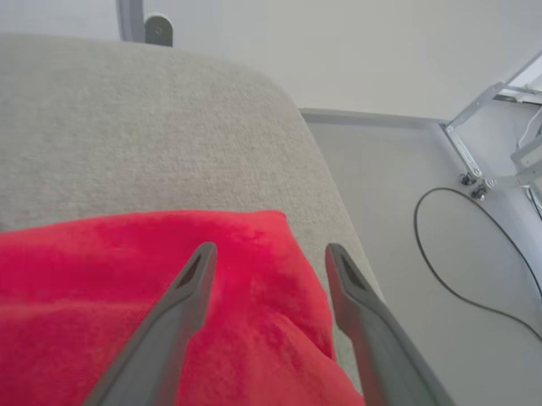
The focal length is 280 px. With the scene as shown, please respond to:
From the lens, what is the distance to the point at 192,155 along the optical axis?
0.710 feet

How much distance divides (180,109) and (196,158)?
5.6 centimetres

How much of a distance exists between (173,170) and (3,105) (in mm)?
123

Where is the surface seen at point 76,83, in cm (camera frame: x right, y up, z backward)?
(-15.6, 9.6, -21.7)

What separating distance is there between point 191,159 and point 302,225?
0.100 m

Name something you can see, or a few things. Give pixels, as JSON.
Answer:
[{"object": "looping black cable", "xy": [448, 270]}]

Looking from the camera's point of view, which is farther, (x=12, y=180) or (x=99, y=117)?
(x=99, y=117)

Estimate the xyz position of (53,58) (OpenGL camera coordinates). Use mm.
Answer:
(-181, 121, -224)

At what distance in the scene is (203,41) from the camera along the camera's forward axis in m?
0.470

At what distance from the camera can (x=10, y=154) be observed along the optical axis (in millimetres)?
165

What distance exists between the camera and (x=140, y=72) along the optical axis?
0.250m

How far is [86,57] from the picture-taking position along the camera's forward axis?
0.238m

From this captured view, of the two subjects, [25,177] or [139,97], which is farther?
[139,97]

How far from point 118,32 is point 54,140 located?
0.305m

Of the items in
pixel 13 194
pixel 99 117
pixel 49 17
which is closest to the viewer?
pixel 13 194

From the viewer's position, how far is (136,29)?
1.313ft

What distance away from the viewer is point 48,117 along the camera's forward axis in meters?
0.190

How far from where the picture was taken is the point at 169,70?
265 mm
